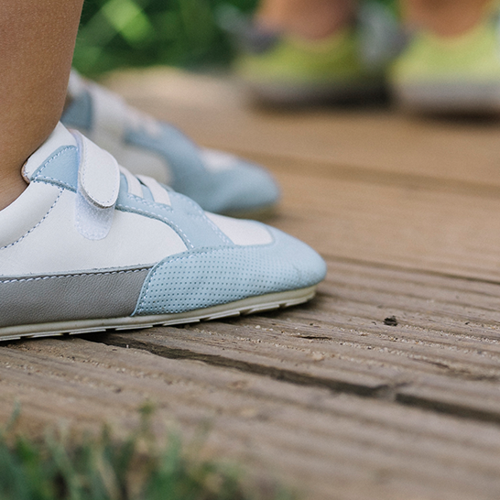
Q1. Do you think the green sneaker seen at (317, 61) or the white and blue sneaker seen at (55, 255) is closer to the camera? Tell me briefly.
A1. The white and blue sneaker, by the look of it.

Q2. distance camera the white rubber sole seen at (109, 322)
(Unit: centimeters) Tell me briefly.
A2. I'd say 49.2 cm.

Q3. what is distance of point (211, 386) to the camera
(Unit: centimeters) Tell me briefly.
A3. I'd say 44.5 cm.

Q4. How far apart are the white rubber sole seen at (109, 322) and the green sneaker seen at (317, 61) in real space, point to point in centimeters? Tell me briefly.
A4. Somewhere around 42.6 cm.

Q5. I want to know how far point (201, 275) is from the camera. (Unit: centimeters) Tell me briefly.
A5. 49.8 cm, roughly.

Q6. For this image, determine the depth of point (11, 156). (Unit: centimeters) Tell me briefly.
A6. 48.3 cm or so.

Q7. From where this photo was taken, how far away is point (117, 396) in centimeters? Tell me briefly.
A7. Somewhere near 44.1 cm.

